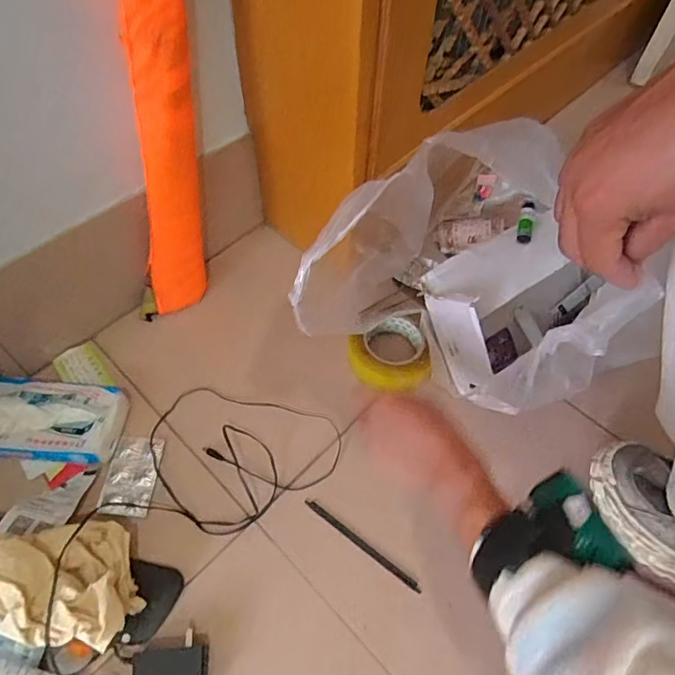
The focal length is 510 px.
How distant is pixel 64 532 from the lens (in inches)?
20.26

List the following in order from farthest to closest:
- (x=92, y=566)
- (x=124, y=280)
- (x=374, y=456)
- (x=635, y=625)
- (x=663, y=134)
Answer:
(x=124, y=280), (x=374, y=456), (x=92, y=566), (x=635, y=625), (x=663, y=134)

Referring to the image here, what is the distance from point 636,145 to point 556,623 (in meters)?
0.26

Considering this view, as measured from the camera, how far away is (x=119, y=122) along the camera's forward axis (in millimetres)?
591

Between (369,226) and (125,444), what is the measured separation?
414mm

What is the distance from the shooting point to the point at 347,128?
57.5 centimetres

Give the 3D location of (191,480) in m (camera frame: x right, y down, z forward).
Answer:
(-0.177, 0.172, 0.612)

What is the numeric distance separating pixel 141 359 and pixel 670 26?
1173 mm

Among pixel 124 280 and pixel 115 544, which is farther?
pixel 124 280

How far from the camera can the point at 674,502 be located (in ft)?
1.75

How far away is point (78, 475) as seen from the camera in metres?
0.60

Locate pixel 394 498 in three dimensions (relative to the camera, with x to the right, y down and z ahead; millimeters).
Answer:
(66, 187, 600)

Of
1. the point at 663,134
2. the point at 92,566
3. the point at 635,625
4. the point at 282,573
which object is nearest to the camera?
the point at 663,134

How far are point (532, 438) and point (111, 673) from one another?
1.876 feet

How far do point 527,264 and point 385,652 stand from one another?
45.0 cm

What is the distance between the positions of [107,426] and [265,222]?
0.40m

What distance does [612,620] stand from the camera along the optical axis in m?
0.29

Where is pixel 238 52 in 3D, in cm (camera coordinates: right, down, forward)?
(-12.2, -35.1, 61.2)

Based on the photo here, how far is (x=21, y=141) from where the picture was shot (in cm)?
58.7

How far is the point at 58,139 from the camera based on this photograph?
0.60m

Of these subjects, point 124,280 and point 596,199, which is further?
point 124,280

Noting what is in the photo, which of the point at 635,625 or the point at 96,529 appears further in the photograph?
the point at 96,529

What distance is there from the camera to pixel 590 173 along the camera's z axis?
10.43 inches
